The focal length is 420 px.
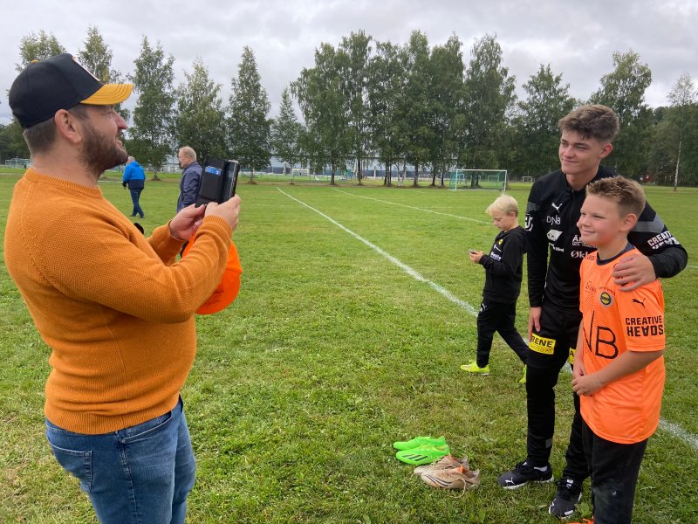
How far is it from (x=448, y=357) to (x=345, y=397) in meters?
1.50

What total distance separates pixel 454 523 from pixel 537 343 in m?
1.29

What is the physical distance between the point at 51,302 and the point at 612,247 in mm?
2490

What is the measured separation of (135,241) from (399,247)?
9.97m

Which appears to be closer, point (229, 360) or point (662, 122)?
point (229, 360)

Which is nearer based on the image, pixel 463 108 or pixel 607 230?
pixel 607 230

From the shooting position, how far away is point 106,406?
1451 mm

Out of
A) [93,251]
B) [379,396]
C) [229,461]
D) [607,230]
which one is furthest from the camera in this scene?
[379,396]

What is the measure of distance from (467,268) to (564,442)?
18.9ft

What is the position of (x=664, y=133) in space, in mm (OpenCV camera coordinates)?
(43110, -17590, 57719)

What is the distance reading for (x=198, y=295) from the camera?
4.66ft

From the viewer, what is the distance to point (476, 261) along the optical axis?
4.34 m

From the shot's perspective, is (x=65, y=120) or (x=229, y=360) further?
(x=229, y=360)

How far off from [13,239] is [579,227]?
2465 mm

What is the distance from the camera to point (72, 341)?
4.66 feet

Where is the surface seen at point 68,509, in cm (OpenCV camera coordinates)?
(-179, 158, 269)

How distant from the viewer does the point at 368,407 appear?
3883mm

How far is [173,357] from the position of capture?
1.62 meters

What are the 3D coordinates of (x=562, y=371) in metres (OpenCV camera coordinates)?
(2.30, 1.18, 4.55)

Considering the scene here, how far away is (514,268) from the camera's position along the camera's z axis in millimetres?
4203

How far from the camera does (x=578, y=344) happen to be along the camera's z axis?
246 centimetres

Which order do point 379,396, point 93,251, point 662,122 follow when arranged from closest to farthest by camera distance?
point 93,251, point 379,396, point 662,122

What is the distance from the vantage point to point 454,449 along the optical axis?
336 centimetres
